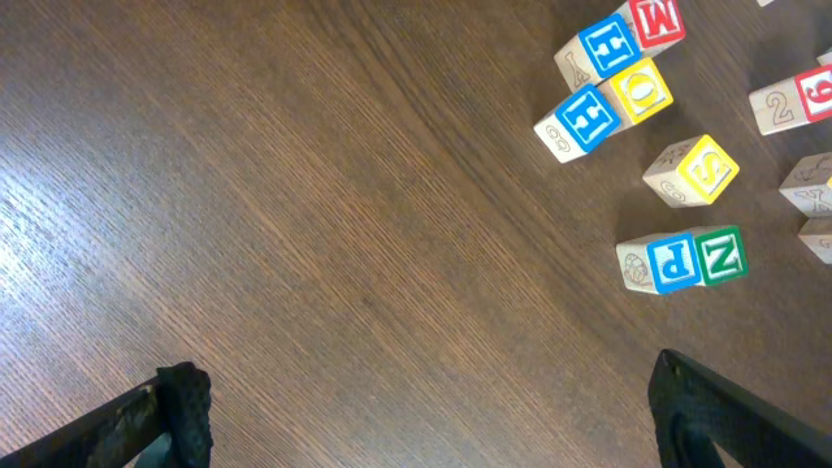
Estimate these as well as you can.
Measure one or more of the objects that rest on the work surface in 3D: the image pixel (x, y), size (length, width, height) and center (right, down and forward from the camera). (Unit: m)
wooden letter block: [577, 126], [0.035, 0.031, 0.030], [0.093, -0.063, 0.252] m
wooden letter block: [663, 264], [0.034, 0.033, 0.030], [0.144, 0.017, 0.256] m
wooden letter block: [606, 48], [0.037, 0.030, 0.030], [0.107, -0.106, 0.255] m
wooden letter block: [694, 172], [0.036, 0.035, 0.031], [0.165, -0.037, 0.259] m

